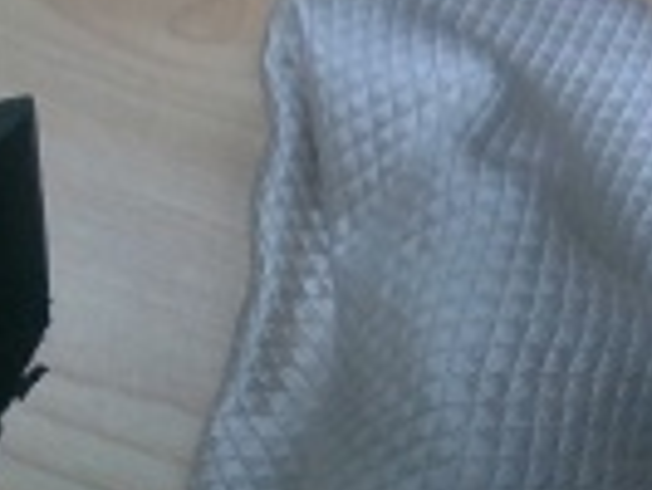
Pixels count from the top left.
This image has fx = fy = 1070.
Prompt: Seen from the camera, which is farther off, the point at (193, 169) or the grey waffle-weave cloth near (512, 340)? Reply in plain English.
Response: The point at (193, 169).

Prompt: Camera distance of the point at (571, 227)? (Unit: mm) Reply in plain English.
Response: Depth: 137 millimetres.

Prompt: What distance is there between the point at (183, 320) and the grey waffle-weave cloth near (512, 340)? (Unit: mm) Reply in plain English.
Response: It's about 54 millimetres.

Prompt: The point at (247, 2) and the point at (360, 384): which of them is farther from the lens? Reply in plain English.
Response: The point at (247, 2) lies farther out.

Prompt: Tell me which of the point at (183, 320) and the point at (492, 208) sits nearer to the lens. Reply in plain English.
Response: That would be the point at (492, 208).

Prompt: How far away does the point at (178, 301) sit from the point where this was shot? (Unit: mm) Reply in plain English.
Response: 160 millimetres, roughly.

